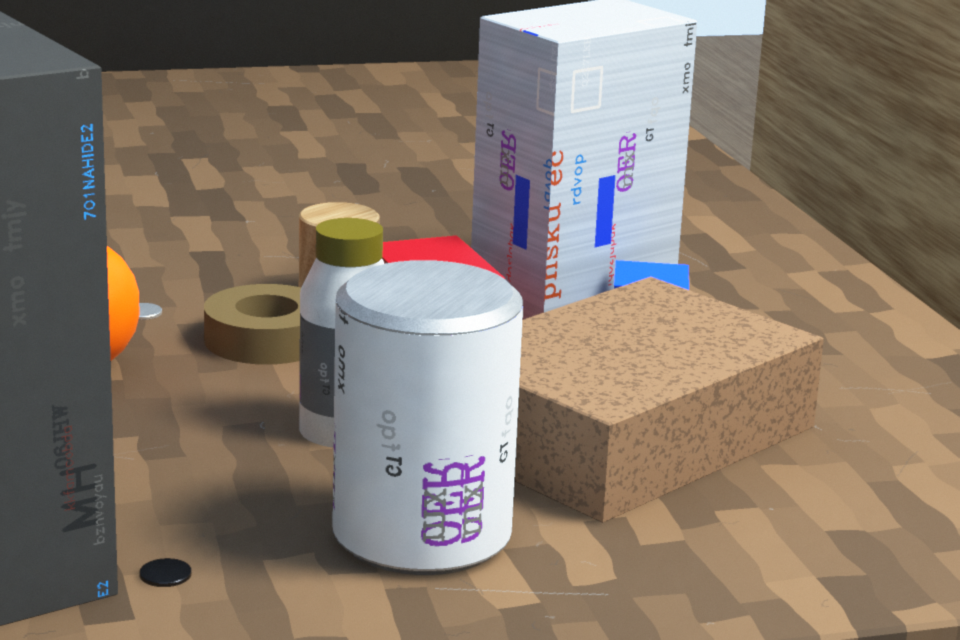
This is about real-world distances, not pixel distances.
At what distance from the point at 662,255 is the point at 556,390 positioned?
230 millimetres

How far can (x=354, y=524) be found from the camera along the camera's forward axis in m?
0.795

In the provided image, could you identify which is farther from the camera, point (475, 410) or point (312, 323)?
point (312, 323)

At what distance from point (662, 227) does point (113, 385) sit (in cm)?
30.3

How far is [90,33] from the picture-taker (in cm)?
148.8

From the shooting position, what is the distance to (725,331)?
3.043 feet

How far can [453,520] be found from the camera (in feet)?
2.572

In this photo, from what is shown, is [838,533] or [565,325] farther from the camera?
[565,325]

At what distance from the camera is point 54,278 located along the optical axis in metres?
0.710

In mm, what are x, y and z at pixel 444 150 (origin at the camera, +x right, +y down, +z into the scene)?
(-24, -115, 1344)

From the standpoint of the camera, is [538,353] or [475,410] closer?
[475,410]

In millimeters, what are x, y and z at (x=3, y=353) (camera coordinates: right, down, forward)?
(-170, 12, 708)

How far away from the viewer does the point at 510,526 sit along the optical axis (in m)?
0.816

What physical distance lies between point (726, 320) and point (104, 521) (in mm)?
328

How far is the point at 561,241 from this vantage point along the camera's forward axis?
101.5 cm

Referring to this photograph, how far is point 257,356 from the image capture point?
0.987 metres

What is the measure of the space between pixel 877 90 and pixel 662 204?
1.544ft
